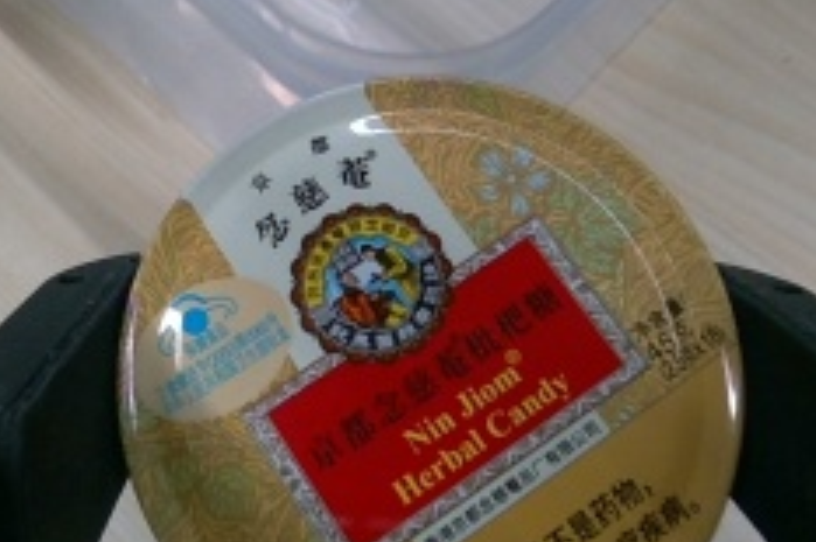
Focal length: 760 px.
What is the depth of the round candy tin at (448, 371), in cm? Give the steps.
True span ≈ 5.8 cm
Endpoints: (124, 367), (737, 375)
Apparent span = √((737 - 124)² + (375 - 367)²) = 613 px
Depth = focal length × true span / apparent span = 760 × 5.8 / 613 = 7.2 cm
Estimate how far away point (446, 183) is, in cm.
7.5
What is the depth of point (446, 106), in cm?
7.7
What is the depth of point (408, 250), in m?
0.074
